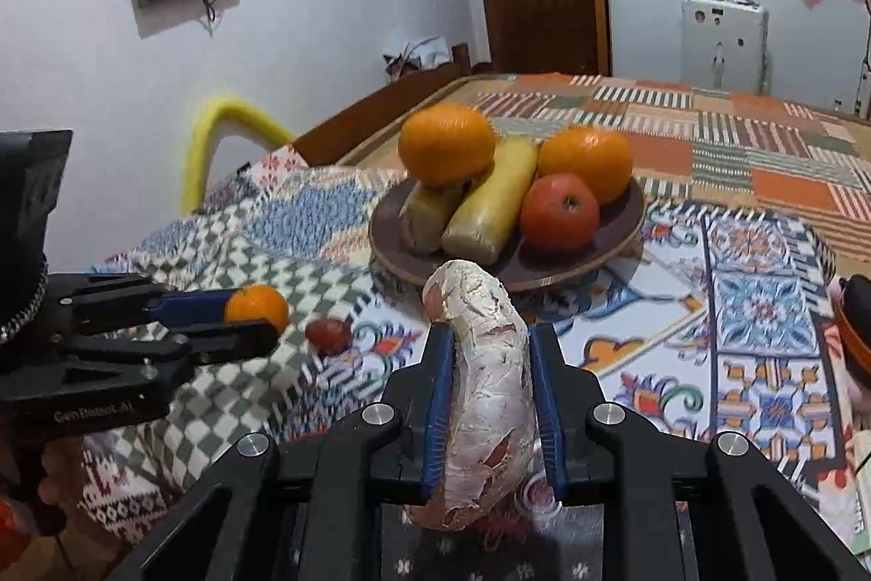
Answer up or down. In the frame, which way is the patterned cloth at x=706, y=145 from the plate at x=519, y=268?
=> up
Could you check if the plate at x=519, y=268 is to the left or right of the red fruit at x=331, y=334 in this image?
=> right
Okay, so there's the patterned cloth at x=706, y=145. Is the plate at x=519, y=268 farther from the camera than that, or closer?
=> closer
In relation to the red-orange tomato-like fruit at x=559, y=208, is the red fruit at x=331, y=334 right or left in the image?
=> left
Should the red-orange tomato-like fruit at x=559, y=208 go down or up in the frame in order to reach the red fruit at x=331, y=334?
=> down
